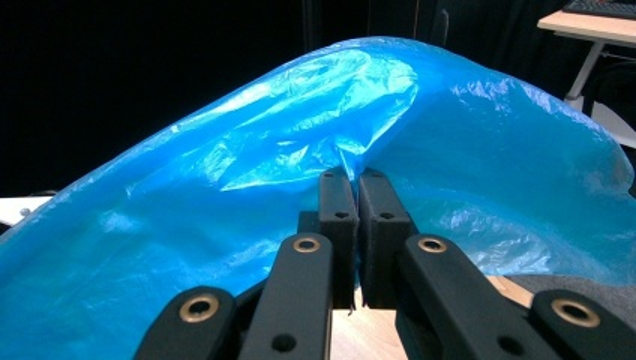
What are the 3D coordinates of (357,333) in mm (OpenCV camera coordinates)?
(49, 189, 399)

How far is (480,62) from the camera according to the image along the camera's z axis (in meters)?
1.920

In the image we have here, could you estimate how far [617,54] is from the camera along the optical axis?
129.7 cm

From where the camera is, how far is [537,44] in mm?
1688

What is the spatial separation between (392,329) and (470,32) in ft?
6.210

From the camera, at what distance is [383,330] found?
1.316 feet

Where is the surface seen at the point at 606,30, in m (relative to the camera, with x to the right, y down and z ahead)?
(0.884, -0.455, 0.992)

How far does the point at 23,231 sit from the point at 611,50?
5.966 feet

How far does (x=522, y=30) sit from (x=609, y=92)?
116.9 centimetres

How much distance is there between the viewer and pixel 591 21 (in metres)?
1.061

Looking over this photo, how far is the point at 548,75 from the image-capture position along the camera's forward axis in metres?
1.723

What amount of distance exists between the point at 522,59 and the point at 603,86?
1170mm

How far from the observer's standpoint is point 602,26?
102.6cm

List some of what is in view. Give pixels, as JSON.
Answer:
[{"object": "blue film", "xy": [248, 150]}]

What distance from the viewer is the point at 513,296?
43.6 cm
